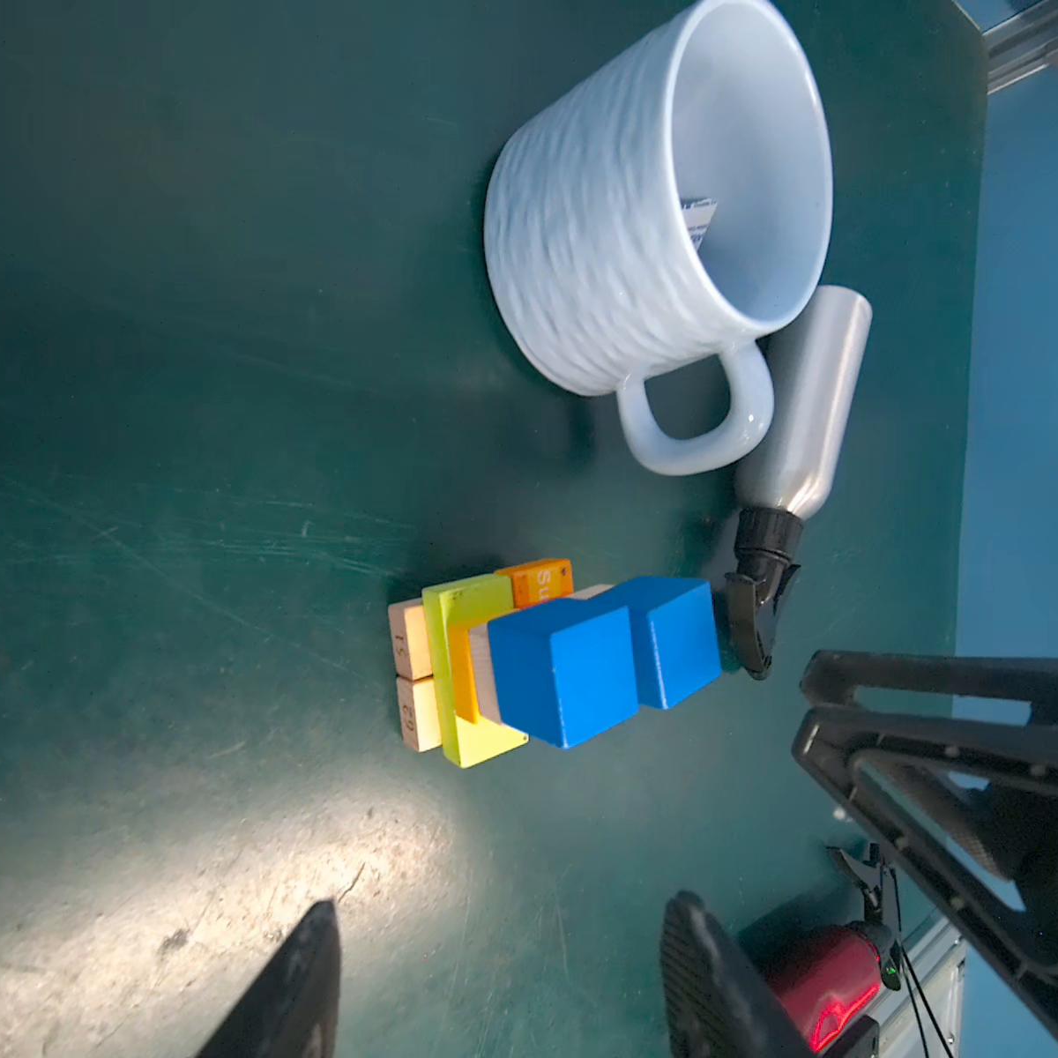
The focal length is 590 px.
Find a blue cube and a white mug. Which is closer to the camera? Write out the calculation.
Blue cube: pixel (562, 663), depth ≈ 15.9 cm
White mug: pixel (698, 119), depth ≈ 20.0 cm
Compare the depths: 15.9 < 20.0
Closer to the camera: blue cube
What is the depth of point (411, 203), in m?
0.212
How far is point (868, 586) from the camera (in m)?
0.433
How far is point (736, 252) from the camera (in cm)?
22.7
